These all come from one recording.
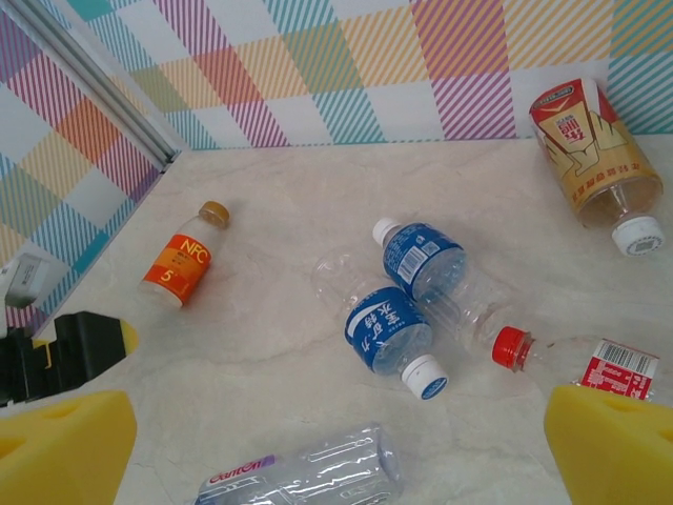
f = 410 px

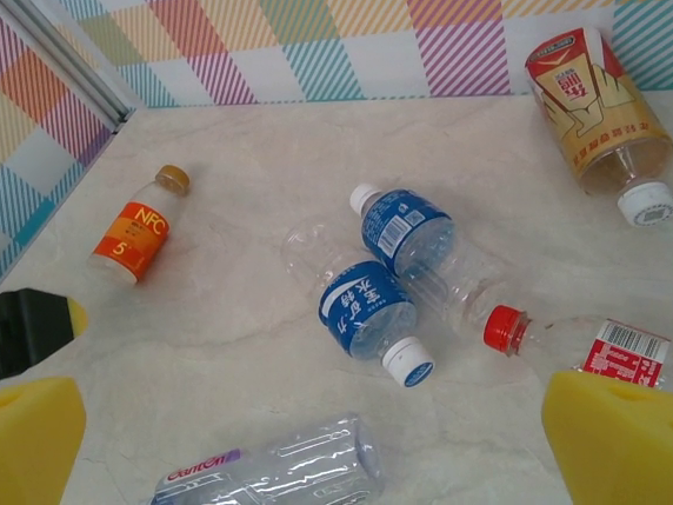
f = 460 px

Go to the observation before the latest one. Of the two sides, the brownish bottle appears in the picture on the right.
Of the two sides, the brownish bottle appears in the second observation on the right.
